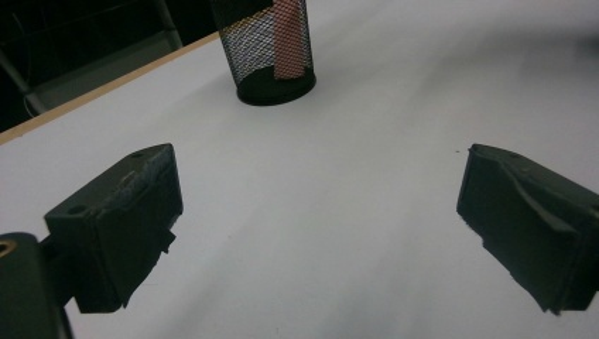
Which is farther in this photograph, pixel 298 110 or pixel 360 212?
pixel 298 110

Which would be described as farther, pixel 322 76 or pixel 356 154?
pixel 322 76

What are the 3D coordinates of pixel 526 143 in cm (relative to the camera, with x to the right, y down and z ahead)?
(15.1, -1.8, 20.3)

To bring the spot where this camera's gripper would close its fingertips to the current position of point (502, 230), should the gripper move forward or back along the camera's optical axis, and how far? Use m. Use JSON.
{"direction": "back", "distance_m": 0.035}

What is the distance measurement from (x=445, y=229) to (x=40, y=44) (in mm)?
1845

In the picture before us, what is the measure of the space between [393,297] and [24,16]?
73.33 inches

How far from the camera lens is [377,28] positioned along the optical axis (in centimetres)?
41.3

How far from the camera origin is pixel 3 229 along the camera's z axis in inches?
8.44

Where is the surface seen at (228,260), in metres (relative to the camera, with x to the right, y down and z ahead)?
(-0.039, 0.050, 0.168)

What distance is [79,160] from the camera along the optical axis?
271mm

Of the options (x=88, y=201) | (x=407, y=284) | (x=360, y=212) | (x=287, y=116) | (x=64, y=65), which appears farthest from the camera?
(x=64, y=65)

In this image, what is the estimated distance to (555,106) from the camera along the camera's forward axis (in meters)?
0.230

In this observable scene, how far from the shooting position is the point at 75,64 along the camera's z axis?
148.9 cm

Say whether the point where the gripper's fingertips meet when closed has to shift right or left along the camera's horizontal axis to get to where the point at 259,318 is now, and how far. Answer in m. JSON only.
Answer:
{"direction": "left", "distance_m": 0.023}

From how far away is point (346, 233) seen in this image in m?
0.170

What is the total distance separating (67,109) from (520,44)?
0.553 meters

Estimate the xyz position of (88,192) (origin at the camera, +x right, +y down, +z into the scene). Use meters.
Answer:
(-0.048, 0.005, 0.069)

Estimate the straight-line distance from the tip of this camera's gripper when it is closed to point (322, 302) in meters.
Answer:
0.075

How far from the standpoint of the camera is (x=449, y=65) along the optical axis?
304mm

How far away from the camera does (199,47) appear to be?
0.474 metres

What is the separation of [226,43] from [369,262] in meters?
0.222

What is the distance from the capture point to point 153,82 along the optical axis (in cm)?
38.9

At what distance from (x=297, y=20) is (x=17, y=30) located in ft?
5.491

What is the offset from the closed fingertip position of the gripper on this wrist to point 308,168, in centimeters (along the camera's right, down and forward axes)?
(0.2, 0.4, 10.9)

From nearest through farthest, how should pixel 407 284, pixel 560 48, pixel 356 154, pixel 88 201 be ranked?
1. pixel 88 201
2. pixel 407 284
3. pixel 356 154
4. pixel 560 48

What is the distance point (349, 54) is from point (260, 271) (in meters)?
0.288

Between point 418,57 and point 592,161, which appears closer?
point 592,161
